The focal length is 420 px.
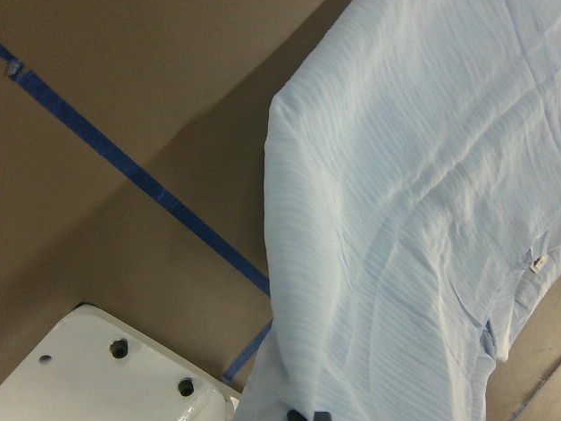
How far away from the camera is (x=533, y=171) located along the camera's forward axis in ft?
1.28

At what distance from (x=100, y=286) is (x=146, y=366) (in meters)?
0.06

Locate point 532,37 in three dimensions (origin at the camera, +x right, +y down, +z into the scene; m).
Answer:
(0.211, -0.145, 0.347)

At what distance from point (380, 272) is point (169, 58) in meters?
0.21

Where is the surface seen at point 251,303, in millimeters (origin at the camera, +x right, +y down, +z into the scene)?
(-22, 70, 311)

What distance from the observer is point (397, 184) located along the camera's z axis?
32.2cm

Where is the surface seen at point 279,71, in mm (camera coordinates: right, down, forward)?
(-1, -91, 273)

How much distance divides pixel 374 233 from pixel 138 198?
17.4 centimetres

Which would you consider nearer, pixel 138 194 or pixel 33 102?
pixel 33 102

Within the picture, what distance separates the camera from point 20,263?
240mm

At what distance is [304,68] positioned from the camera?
0.865 ft

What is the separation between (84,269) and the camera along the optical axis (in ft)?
0.84

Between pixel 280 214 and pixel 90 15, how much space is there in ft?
0.49

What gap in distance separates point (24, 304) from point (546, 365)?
578 millimetres

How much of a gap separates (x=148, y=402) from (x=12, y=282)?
119 mm

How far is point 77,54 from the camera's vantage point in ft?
0.74

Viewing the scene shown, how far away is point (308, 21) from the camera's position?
0.891 ft

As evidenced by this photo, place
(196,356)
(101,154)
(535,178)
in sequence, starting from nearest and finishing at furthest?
(101,154)
(196,356)
(535,178)

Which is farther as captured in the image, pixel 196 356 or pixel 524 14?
pixel 524 14

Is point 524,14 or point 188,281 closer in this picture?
point 188,281

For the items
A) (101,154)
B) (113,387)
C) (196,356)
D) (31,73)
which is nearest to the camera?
(31,73)

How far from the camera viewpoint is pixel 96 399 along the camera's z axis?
26.7 centimetres

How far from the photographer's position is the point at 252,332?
318 mm
